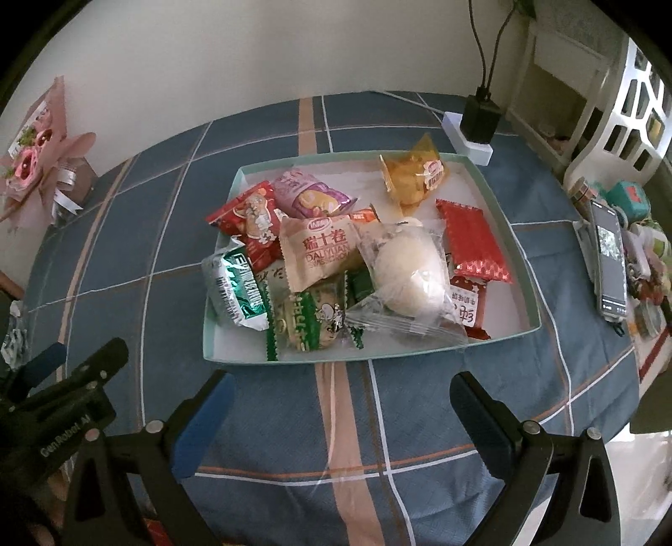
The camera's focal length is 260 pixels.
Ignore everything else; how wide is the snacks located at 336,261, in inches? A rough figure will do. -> 2 inches
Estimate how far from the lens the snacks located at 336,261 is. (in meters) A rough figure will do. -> The camera is 0.19 meters from the snacks located at 336,261.
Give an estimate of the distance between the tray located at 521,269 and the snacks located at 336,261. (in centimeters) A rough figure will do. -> Just about 18 centimeters.
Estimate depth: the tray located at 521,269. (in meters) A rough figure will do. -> Roughly 0.20 meters.
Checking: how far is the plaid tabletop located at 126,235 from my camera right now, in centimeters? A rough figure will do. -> Somewhere near 28 centimeters.
